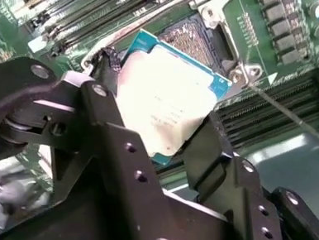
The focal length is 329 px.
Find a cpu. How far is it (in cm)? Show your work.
Position in the image: (171, 97)
Edges: (118, 75), (199, 125)
Apparent size = √((199 - 118)² + (125 - 75)²) = 95 px
Physical size ≈ 4.4 cm
Distance = focal length × physical size / apparent size = 329 × 4.4 / 95 = 15.2 cm
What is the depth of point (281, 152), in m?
0.242
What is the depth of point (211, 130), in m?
0.146
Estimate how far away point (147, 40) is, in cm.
14.4
